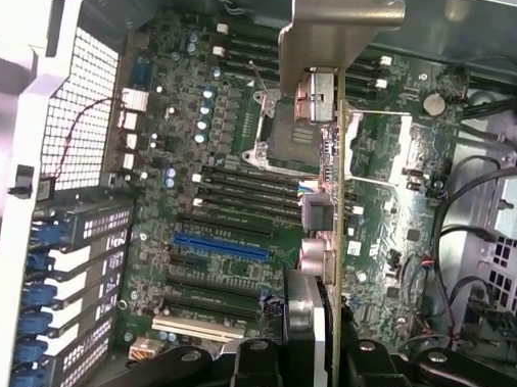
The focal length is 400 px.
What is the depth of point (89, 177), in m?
0.322
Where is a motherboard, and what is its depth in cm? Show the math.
Position in the image: (225, 156)
Endpoints: (120, 175), (434, 212)
Span in the image = √((434 − 120)² + (212 − 175)²) = 316 px
True span ≈ 29.2 cm
Depth = focal length × true span ÷ span in the image = 400 × 29.2 ÷ 316 = 37.0 cm
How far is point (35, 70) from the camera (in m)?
0.386
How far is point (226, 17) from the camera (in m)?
0.357
